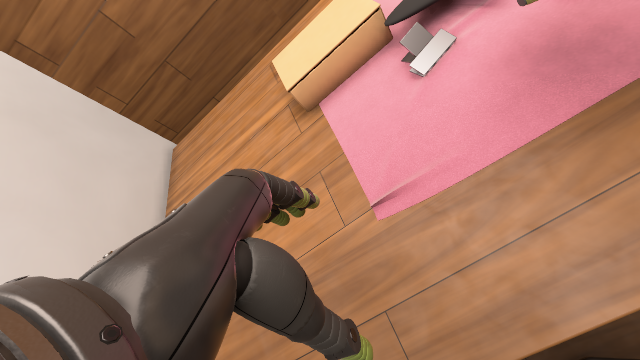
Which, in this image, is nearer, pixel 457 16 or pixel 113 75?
pixel 457 16

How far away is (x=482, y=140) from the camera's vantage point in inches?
11.94

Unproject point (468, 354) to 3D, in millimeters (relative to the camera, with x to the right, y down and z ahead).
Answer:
(138, 162, 230)

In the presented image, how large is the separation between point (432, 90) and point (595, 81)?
16.9cm

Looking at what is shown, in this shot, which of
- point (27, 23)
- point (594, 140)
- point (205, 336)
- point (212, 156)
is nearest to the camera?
point (205, 336)

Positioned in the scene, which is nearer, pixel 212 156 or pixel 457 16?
pixel 457 16

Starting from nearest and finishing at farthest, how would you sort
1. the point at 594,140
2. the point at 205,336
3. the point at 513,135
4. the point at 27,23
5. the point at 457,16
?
the point at 205,336 < the point at 594,140 < the point at 513,135 < the point at 457,16 < the point at 27,23

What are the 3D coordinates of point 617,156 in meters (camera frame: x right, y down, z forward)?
(0.276, -0.022, 0.229)

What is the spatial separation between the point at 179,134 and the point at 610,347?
6.537 feet

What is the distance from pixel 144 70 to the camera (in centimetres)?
125.0

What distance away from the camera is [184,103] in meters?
1.424

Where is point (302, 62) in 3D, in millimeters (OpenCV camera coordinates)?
(-35, -233, 490)

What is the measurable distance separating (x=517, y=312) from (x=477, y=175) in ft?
0.466

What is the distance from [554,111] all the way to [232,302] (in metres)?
0.364

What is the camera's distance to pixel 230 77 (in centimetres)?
140.5

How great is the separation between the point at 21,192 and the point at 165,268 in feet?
2.259

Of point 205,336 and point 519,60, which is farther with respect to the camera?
point 519,60

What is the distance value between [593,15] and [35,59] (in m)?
1.804

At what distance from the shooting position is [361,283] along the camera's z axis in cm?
31.4

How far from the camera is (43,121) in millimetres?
607

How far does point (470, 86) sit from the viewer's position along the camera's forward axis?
343mm

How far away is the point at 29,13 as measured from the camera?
3.255 ft

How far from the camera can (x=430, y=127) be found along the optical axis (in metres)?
0.351
